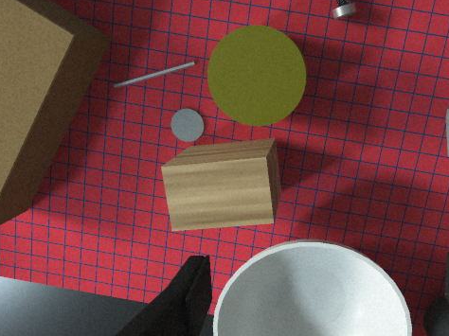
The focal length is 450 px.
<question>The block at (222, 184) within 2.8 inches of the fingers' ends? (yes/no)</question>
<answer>no</answer>
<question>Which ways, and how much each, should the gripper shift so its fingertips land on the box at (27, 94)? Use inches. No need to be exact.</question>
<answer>left: 7 inches, up: 2 inches, forward: 5 inches</answer>
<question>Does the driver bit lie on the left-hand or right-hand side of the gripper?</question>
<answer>left</answer>
